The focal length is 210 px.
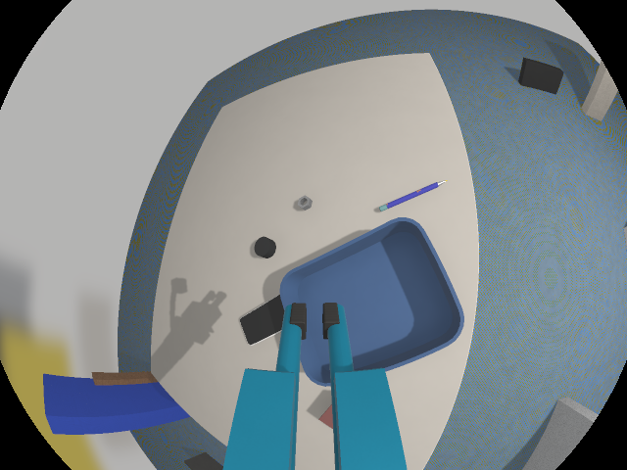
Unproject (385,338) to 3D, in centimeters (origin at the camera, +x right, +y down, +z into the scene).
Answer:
(11.6, 16.6, 29.6)

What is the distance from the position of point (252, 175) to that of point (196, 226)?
0.25 metres

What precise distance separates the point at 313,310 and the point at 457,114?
1.66m

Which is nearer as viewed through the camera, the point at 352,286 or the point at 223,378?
the point at 352,286

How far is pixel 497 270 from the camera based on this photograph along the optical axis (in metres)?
0.80

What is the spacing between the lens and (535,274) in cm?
66.8

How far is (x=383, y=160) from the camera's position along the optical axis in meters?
0.39

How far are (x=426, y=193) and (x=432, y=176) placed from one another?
39 mm

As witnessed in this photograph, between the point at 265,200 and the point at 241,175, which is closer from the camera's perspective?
the point at 265,200

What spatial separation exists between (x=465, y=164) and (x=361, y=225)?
244mm

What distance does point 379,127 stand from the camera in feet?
1.38

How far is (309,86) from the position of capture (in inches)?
23.09

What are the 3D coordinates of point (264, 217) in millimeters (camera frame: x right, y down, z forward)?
(-115, -40, 480)

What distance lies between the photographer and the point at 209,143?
0.75m

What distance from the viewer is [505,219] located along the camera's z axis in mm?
833

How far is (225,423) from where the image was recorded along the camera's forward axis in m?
0.35

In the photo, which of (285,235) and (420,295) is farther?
(285,235)

